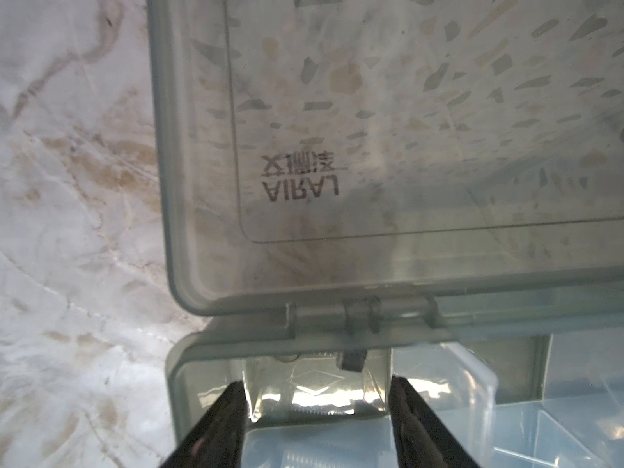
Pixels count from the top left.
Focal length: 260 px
**Relative to the gripper's current aim, how far over and up or down is the threaded silver metal screw @ x=320, y=409? (in millimeters)**
To line the gripper up with the threaded silver metal screw @ x=320, y=409, it should move 2mm to the right and 35mm down.

